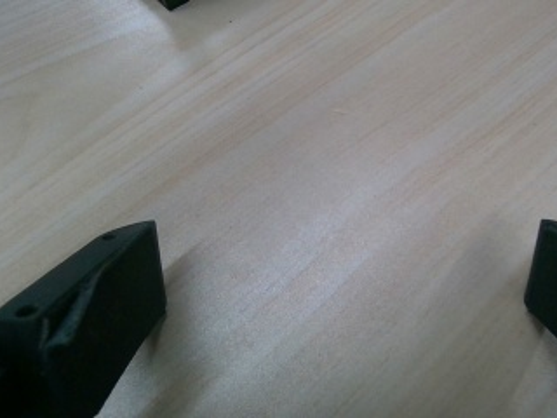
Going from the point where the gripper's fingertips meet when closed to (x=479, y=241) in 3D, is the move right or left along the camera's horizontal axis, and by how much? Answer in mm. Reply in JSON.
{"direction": "right", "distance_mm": 52}

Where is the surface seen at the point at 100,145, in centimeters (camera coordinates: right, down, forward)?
(-7.4, -2.6, 16.2)

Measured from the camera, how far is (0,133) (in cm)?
17.0

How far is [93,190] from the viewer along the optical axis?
5.97 inches

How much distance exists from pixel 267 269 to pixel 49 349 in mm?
74

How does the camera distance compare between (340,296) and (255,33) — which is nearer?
(340,296)

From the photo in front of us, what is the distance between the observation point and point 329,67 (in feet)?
0.56

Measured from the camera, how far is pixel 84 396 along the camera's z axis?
0.07 meters

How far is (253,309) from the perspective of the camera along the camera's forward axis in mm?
124

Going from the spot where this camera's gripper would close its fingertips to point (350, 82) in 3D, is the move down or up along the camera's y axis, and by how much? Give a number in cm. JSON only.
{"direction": "up", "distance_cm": 6.3}

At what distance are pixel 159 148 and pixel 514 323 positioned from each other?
143 mm

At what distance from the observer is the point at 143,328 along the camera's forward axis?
0.09 m

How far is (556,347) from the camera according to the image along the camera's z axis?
8.9 cm

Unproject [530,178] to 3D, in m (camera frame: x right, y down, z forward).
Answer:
(0.096, -0.012, 0.136)

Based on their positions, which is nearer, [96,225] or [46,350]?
[46,350]

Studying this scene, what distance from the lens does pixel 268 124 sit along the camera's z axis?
15.8cm

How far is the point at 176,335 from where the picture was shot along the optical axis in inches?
3.95

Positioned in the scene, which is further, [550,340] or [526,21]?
[526,21]

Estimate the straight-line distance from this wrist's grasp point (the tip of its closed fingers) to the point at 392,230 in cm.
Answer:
3.0

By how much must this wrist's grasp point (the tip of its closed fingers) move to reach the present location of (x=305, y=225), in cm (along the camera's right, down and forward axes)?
(-0.9, -0.1, 2.5)

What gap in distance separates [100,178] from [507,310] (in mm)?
155

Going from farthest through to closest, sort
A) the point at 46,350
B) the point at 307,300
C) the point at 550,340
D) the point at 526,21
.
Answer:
the point at 526,21
the point at 307,300
the point at 550,340
the point at 46,350

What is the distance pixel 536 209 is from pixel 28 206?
191 millimetres

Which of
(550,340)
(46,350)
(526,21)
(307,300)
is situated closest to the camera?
(46,350)

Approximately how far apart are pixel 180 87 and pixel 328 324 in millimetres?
121

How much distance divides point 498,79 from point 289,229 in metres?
0.12

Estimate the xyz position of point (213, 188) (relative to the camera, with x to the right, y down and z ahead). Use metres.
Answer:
(-0.025, -0.008, 0.147)
